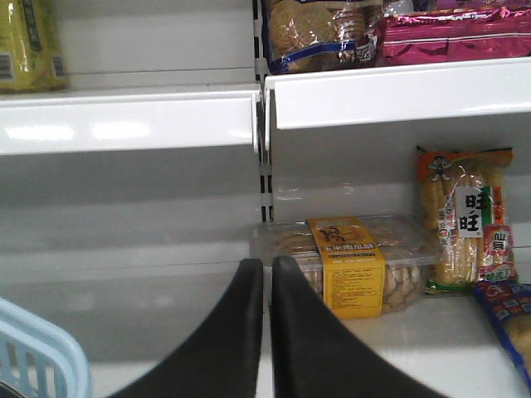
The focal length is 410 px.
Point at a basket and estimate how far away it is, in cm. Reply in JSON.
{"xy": [43, 361], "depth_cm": 28.3}
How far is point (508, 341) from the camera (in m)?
0.444
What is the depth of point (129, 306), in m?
0.591
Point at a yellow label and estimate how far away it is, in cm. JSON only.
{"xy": [353, 260], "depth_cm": 48.8}
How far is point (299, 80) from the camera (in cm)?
24.4
